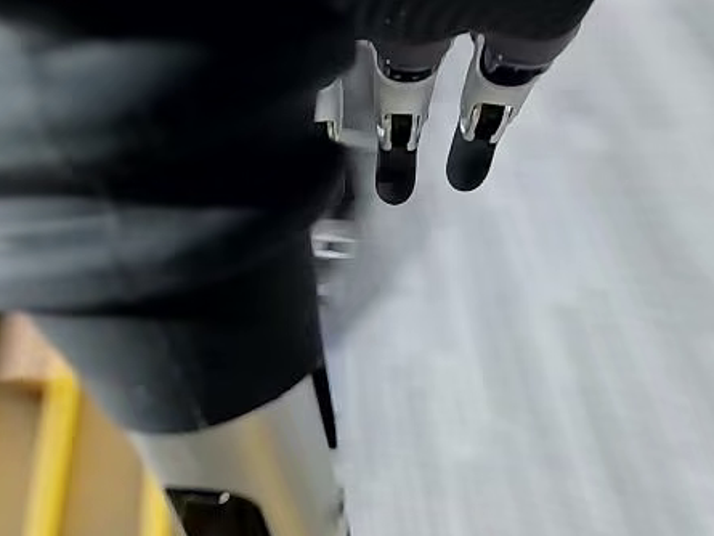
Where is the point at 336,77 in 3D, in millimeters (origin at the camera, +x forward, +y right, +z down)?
(61, -3, -24)

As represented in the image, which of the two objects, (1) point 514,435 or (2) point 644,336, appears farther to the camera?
(1) point 514,435

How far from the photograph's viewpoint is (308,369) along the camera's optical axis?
73 millimetres

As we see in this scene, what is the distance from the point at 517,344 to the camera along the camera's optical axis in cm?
88.7

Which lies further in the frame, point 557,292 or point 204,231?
point 557,292

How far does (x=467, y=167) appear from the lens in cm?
18.1

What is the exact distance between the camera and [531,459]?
2.751 ft

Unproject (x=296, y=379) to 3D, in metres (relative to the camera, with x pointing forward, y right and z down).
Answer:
(0.071, -0.009, 0.017)

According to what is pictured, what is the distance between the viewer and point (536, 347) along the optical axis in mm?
844

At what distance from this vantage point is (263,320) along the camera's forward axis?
0.064m

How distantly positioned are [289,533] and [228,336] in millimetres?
41

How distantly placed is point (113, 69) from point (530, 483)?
947 mm

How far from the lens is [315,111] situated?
0.199ft

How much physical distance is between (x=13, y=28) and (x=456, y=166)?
157mm

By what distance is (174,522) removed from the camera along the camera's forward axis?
0.244ft

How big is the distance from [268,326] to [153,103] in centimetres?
3.0

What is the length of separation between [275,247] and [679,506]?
755 millimetres

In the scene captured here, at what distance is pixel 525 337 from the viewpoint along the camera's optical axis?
0.866 metres

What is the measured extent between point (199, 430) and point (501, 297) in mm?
916

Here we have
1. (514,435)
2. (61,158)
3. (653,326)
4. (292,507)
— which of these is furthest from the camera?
(514,435)

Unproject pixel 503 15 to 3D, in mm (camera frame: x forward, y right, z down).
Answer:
(71, 21, -37)

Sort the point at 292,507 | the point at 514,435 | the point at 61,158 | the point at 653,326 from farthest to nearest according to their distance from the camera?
the point at 514,435 > the point at 653,326 > the point at 292,507 > the point at 61,158

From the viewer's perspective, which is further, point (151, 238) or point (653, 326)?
point (653, 326)
